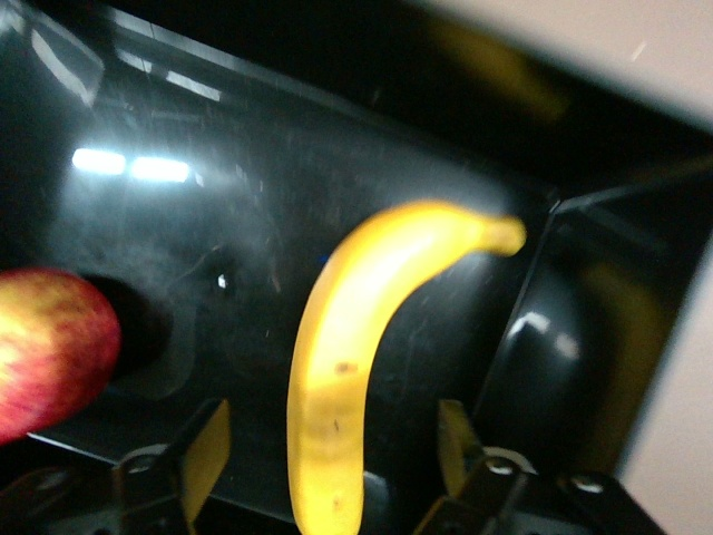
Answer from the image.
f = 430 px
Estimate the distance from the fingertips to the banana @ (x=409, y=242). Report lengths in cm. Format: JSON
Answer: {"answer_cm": 8.3}
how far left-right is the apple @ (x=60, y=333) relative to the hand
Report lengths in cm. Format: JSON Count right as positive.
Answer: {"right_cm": -10.4}
